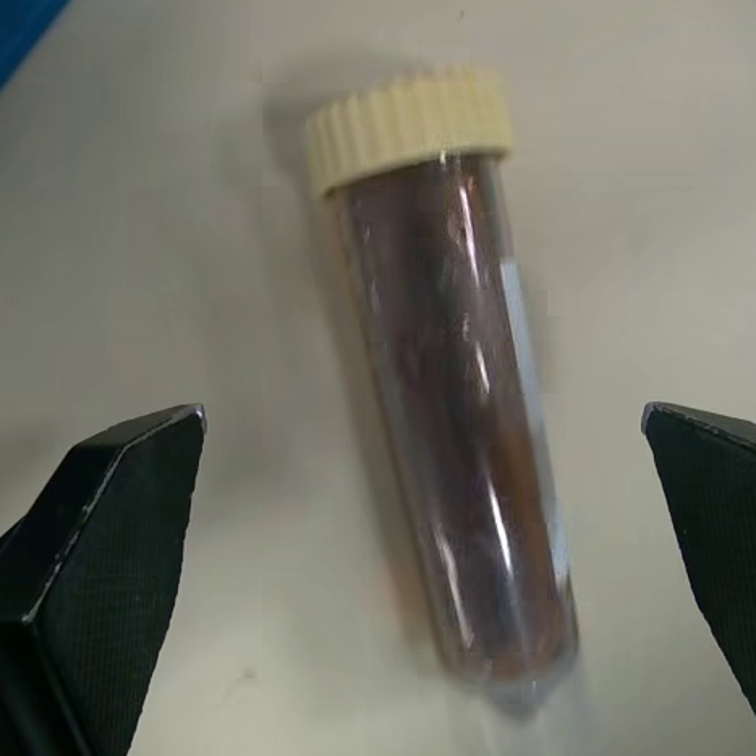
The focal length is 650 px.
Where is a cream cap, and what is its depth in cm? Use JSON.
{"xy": [411, 128], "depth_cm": 10.5}
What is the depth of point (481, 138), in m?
0.11
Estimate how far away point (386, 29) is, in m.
0.13
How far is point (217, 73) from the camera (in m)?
0.13
